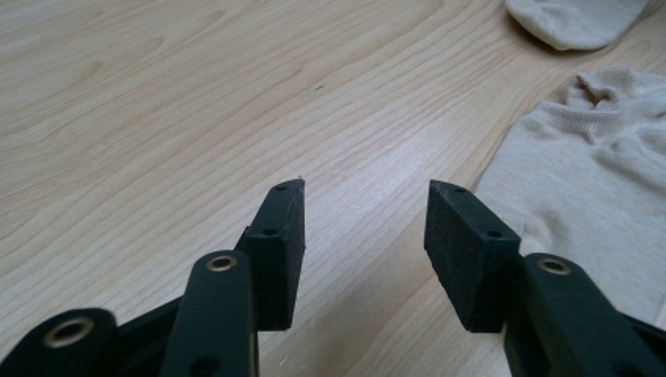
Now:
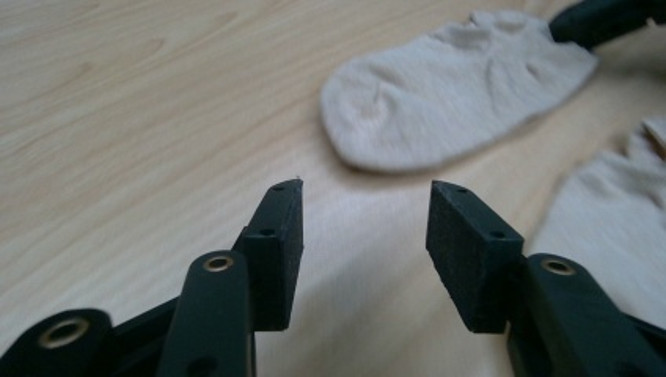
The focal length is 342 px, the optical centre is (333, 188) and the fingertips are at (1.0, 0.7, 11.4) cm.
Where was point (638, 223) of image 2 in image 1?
[572, 156]
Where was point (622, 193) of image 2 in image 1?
[560, 133]
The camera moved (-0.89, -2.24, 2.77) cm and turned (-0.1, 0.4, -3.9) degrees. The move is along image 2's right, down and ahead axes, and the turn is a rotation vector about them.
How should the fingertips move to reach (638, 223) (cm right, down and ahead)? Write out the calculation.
Same point in image 1: (572, 156)
Lens distortion: small
Without the rotation = (572, 156) rotated by (0.1, -0.4, 3.9) degrees = (570, 172)
Disparity in x = 570 − 638 = -68 px
Pixels from centre = 570 − 333 = 237 px
Depth = (focal length × move right − pixels from centre × move ahead) ÷ disparity = (342 × (-0.89) − 237 × 2.77) ÷ (-68) = (-304.38 − 656.49) ÷ (-68) = -960.87 ÷ (-68) = 14.1 cm
Right of the camera = (x − centre x) × depth ÷ focal length = (638 − 333) × 14.1 ÷ 342 = 12.6 cm
Down from the camera = (y − centre y) × depth ÷ focal length = (223 − 188) × 14.1 ÷ 342 = 1.4 cm
From the fingertips = (right, down, depth) − fingertips = (12.6, 1.4, 14.1) − (1.0, 0.7, 11.4) = (11.6, 0.7, 2.7) cm
Between the fingers? no
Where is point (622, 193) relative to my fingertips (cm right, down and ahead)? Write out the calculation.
Same point in image 1: (560, 133)
Lens distortion: small
Without the rotation = (560, 133) rotated by (0.1, -0.4, 3.9) degrees = (560, 148)
Disparity in x = 560 − 622 = -62 px
Pixels from centre = 560 − 333 = 227 px
Depth = (focal length × move right − pixels from centre × move ahead) ÷ disparity = (342 × (-0.89) − 227 × 2.77) ÷ (-62) = (-304.38 − 628.79) ÷ (-62) = -933.17 ÷ (-62) = 15.1 cm
Right of the camera = (x − centre x) × depth ÷ focal length = (622 − 333) × 15.1 ÷ 342 = 12.8 cm
Down from the camera = (y − centre y) × depth ÷ focal length = (193 − 188) × 15.1 ÷ 342 = 0.2 cm
From the fingertips = (right, down, depth) − fingertips = (12.8, 0.2, 15.1) − (1.0, 0.7, 11.4) = (11.8, -0.5, 3.7) cm
Between the fingers? no
